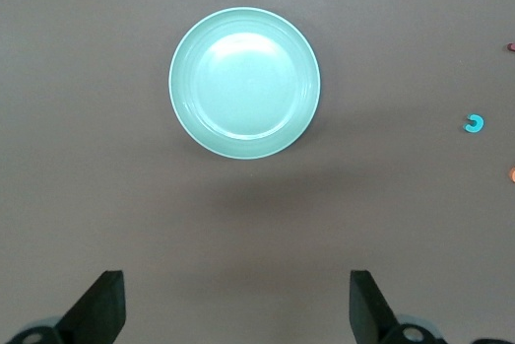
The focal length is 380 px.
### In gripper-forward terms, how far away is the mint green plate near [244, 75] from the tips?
14.1in

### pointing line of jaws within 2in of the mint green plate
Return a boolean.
false

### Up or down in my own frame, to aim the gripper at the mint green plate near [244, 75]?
up

